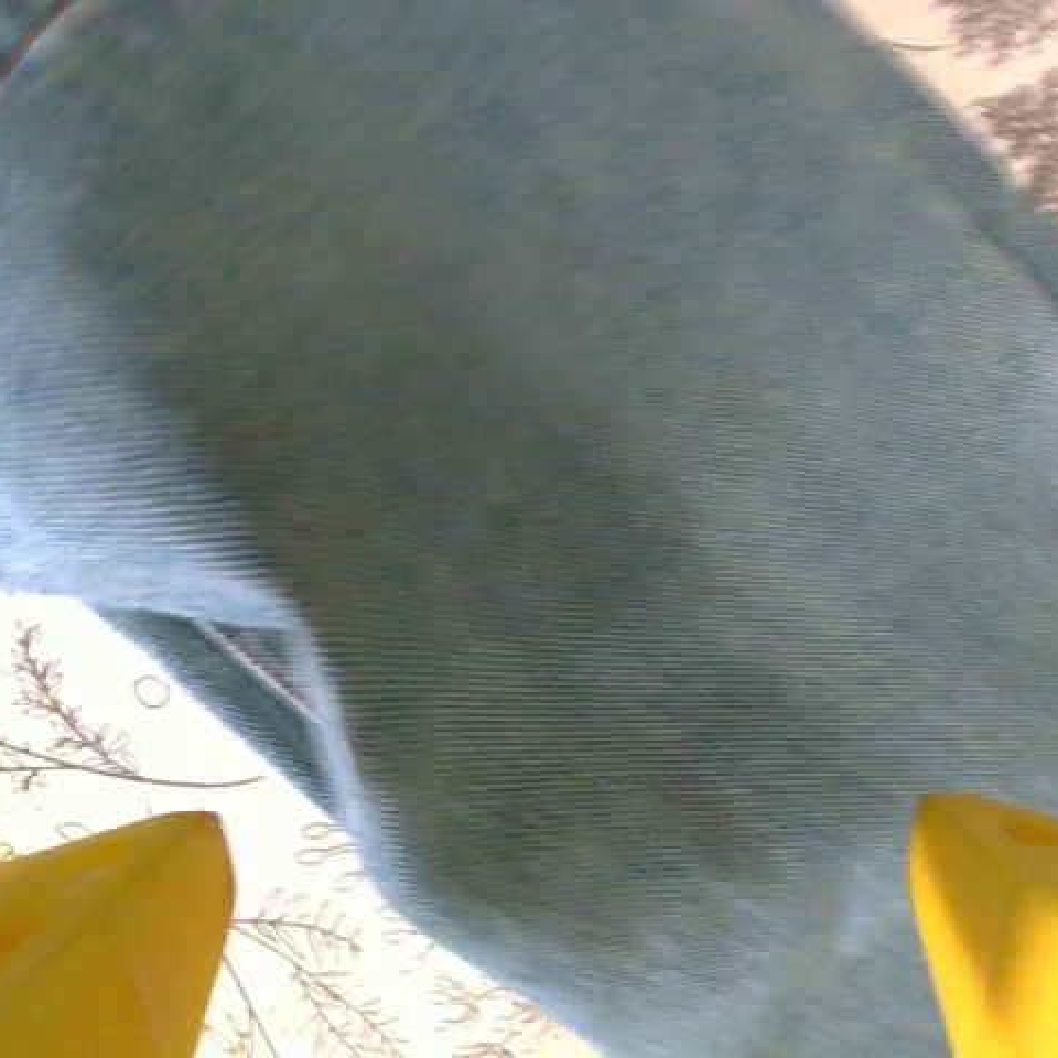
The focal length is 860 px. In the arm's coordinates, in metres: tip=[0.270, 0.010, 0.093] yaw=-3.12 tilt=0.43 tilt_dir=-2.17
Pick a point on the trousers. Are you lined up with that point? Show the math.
Trousers: at (856, 474)
Spot straight below the gripper: (456, 664)
Gap right in the image ~ 0.081 m
Gap up in the image ~ 0.035 m
Image right, in the arm's axes = (cos(yaw), sin(yaw)) = (cos(-3.12), sin(-3.12)) = (-1.000, -0.022)
Image up, in the arm's axes = (-sin(yaw), cos(yaw)) = (0.022, -1.000)
Move = gap right * image right + gap up * image up = 0.081 * (-1.000, -0.022) + 0.035 * (0.022, -1.000) = (-0.080, -0.037) m
Target = tip + move = (0.270, 0.010) + (-0.080, -0.037) = (0.190, -0.027) m
Length of the move = sqrt((-0.080)**2 + (-0.037)**2) = 0.088 m
Lined up (within 0.02 m)? 0.088 >= 0.02, so no
